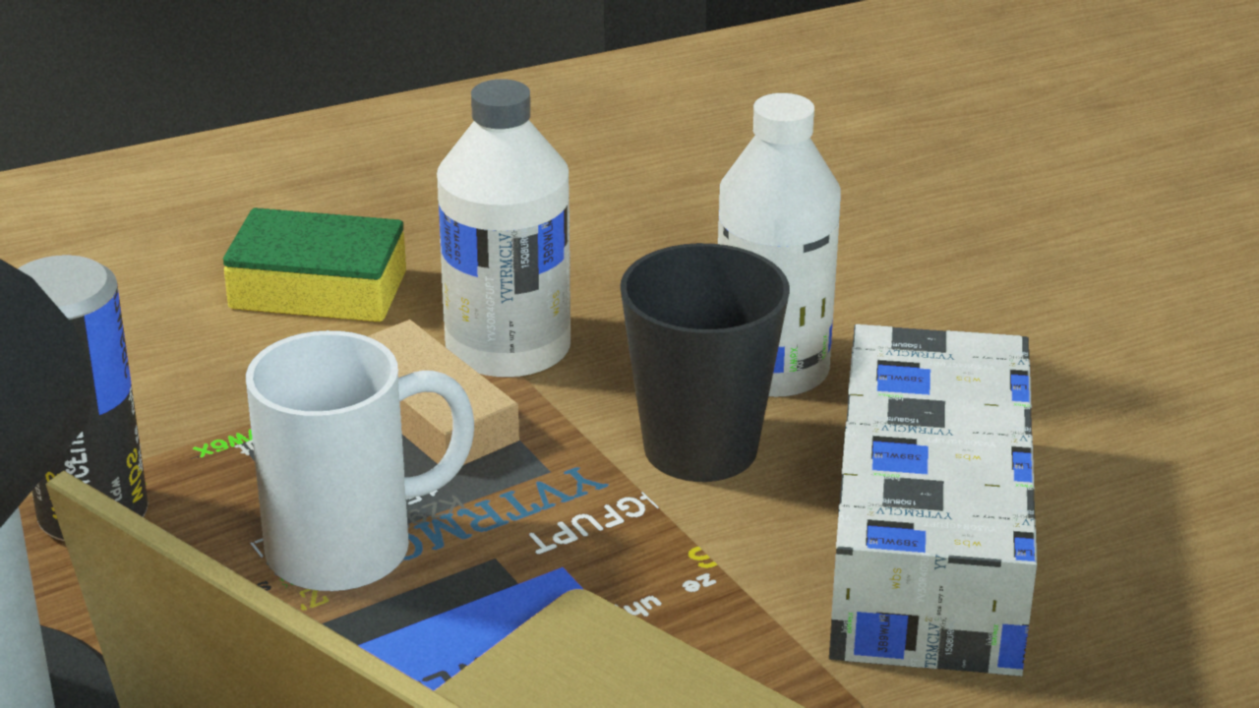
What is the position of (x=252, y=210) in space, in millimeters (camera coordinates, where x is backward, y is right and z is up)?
(-1296, -213, 81)

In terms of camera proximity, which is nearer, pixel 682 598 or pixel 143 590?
pixel 143 590

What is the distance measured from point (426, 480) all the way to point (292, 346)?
0.301 ft

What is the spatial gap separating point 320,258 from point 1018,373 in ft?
1.281

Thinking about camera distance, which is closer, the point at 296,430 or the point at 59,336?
the point at 59,336

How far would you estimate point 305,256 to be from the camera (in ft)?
4.118

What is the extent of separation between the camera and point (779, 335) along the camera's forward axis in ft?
3.648

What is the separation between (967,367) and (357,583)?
1.018 feet

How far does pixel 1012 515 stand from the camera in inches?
39.91

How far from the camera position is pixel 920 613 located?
3.311ft

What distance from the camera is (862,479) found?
40.77 inches

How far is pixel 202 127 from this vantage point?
325.8 cm

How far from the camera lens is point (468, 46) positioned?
3476 mm

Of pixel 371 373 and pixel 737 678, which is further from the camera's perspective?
pixel 371 373

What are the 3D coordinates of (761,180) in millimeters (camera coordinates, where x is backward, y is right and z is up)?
(-1146, 66, 87)

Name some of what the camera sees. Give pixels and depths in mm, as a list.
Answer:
- box [935, 502]: 1021 mm
- mug [339, 456]: 1026 mm

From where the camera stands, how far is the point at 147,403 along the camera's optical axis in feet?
3.925

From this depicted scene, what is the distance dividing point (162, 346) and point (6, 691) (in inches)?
14.52
